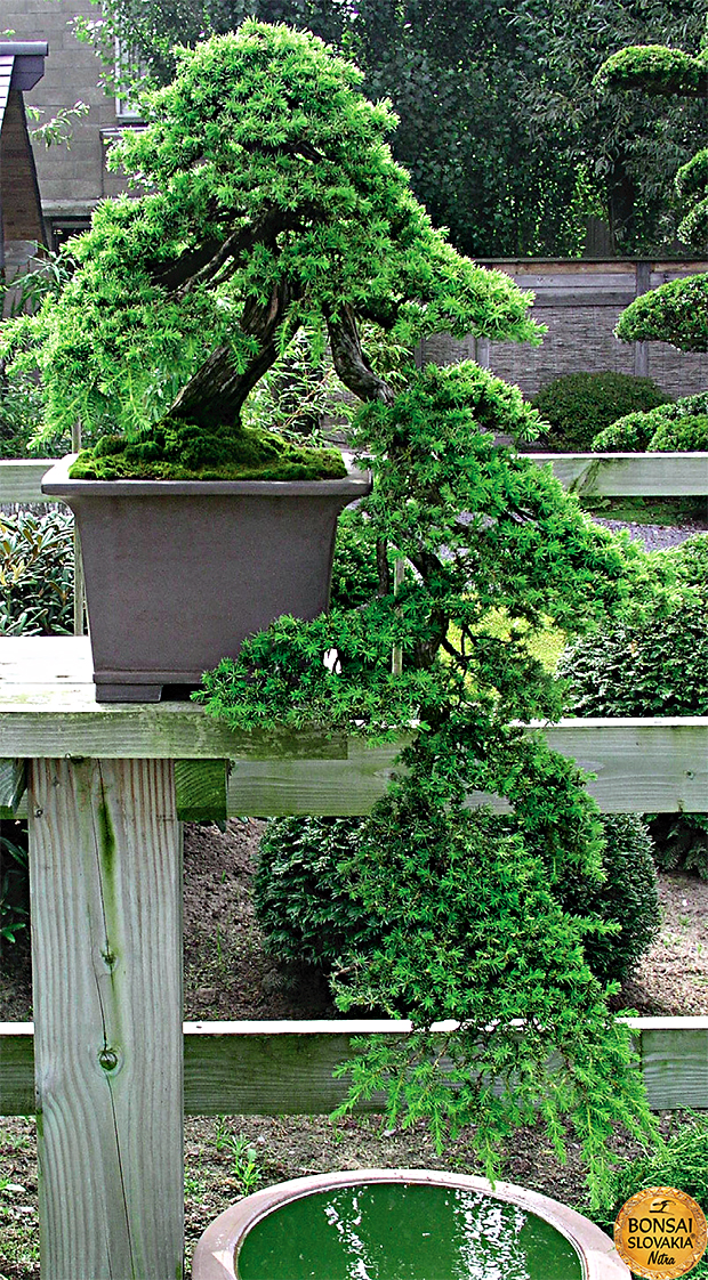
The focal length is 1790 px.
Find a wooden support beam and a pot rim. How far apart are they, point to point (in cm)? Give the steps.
Wooden support beam: pixel (592, 743), depth ~ 195.8 cm
Pot rim: pixel (201, 486), depth ~ 161.0 cm
Difference across the image ~ 47.0 cm
Depth difference = 195.8 - 161.0 = 34.8 cm
Total distance = sqrt(difference across the image**2 + depth difference**2) = sqrt(47.0**2 + 34.8**2) = 58.5 cm
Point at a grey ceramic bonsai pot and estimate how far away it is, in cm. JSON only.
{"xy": [196, 567], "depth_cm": 165.5}
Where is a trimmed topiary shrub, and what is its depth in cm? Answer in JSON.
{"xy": [344, 922], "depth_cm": 282.3}
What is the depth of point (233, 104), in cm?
157.1
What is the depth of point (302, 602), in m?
1.673
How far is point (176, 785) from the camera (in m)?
1.779
